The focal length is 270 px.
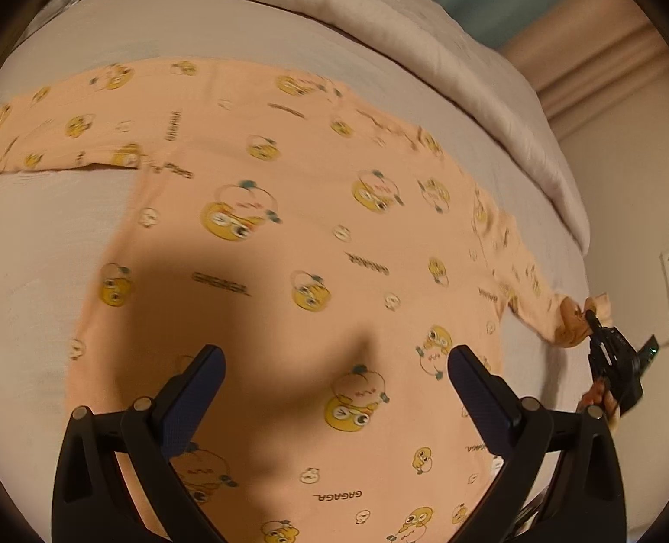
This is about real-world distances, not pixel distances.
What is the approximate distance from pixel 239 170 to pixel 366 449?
20.4cm

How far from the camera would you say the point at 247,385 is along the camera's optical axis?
12.6 cm

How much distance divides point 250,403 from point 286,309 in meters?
0.06

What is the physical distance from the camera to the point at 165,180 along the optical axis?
0.13 meters

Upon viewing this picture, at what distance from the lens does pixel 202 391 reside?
3.37 inches

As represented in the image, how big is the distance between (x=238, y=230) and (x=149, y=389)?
104 millimetres

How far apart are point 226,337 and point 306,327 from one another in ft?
0.16

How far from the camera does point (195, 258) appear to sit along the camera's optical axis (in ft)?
0.44

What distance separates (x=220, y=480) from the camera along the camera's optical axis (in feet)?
0.32

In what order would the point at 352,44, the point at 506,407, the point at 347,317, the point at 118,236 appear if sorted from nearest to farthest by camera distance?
the point at 506,407 < the point at 118,236 < the point at 347,317 < the point at 352,44

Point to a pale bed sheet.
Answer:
(58, 258)

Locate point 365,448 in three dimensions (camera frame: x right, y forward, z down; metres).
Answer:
(0.019, 0.145, 0.115)

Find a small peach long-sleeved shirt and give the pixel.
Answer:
(296, 232)

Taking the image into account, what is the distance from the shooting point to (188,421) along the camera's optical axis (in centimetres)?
7.2

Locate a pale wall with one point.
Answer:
(634, 197)

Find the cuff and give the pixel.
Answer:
(575,322)

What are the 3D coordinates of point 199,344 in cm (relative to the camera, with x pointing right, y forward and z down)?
(-7.0, 12.1, 3.7)

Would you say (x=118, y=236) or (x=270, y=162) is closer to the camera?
(x=118, y=236)

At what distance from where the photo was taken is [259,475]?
0.11 meters

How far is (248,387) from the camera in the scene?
12.6 centimetres

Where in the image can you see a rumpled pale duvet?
(447,54)

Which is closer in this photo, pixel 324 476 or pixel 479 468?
pixel 324 476
